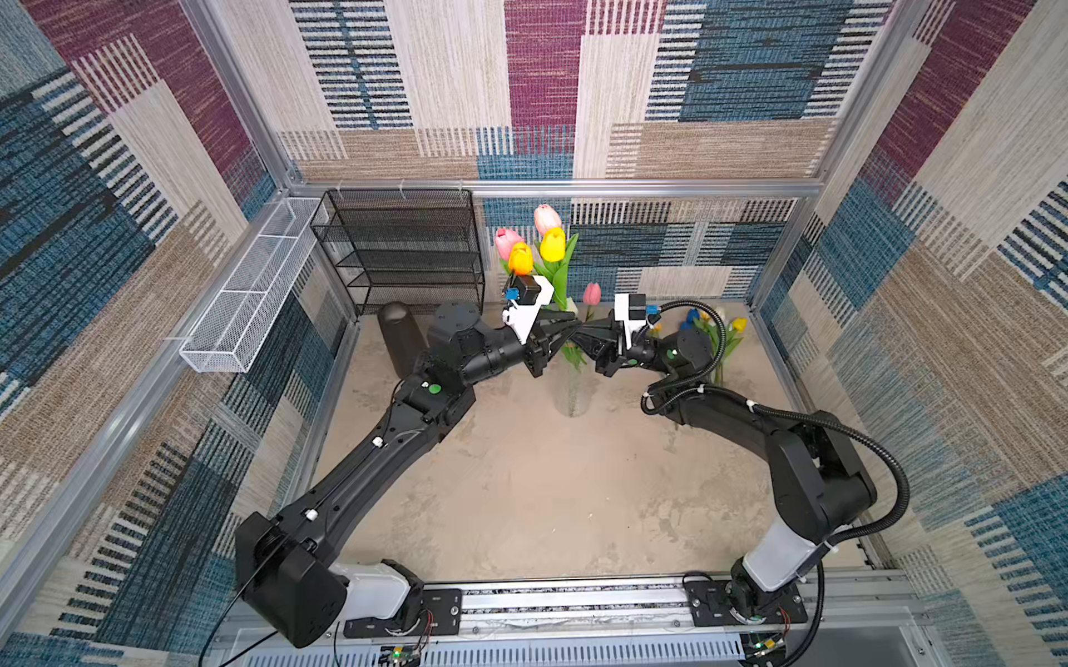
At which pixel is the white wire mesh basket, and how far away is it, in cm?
(226, 334), 71.3 cm
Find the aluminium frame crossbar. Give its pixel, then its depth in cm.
(807, 188), 99.2 cm
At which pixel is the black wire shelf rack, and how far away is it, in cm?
(418, 249), 113.0 cm
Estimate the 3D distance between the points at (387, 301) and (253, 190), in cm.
33.7
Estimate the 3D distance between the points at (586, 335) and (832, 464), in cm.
36.9
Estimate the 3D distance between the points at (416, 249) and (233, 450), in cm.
61.9
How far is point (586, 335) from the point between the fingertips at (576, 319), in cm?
4.6
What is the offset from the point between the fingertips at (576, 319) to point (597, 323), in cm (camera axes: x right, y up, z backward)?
3.7, -0.4, -3.8
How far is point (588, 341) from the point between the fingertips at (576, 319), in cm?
8.4
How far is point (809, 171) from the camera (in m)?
0.985
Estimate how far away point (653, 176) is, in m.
0.983
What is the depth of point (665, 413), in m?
0.698
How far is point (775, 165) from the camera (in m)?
0.971
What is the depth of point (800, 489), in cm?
48.0
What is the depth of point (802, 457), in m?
0.482
